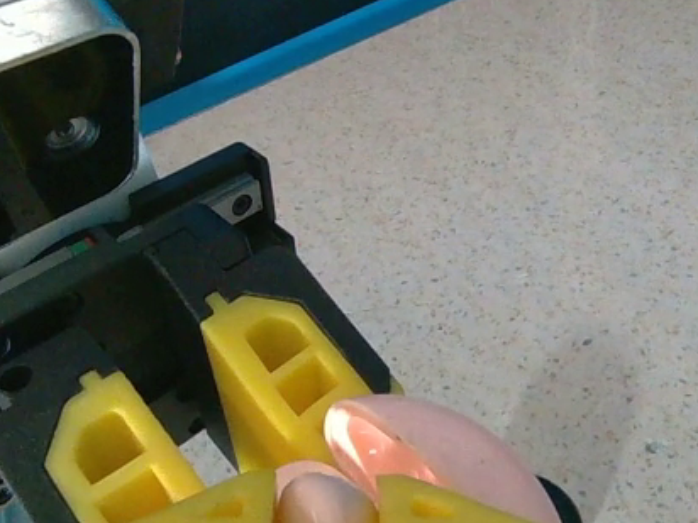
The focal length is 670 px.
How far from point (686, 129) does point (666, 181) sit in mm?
57

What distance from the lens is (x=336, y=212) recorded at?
471 mm

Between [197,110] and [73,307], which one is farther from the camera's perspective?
[197,110]

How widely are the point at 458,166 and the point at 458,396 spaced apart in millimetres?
192

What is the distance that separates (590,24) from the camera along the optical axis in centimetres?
57.9

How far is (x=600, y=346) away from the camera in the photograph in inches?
13.87

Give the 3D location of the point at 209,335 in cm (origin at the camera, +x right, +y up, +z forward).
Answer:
(-2.7, -1.4, 12.7)

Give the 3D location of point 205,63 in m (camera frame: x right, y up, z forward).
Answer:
(-0.148, 0.204, 0.676)

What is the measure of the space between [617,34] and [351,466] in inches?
21.42

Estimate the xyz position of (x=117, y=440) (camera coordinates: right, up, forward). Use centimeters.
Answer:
(-4.2, -3.2, 11.8)

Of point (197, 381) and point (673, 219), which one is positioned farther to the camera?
point (673, 219)

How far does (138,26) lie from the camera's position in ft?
0.356

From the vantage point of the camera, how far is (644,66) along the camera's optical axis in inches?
20.40

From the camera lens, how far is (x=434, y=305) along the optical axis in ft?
1.292

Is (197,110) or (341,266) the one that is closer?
(341,266)

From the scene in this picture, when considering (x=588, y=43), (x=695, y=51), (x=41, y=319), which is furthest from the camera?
(x=588, y=43)

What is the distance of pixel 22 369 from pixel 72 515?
0.030 m

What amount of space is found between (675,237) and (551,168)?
0.097 m

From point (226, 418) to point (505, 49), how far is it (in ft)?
1.671

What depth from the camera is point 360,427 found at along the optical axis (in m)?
0.107

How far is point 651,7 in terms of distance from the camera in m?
0.578

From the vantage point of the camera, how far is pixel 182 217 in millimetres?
142

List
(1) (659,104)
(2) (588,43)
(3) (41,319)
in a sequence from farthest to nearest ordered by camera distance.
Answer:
(2) (588,43) > (1) (659,104) > (3) (41,319)
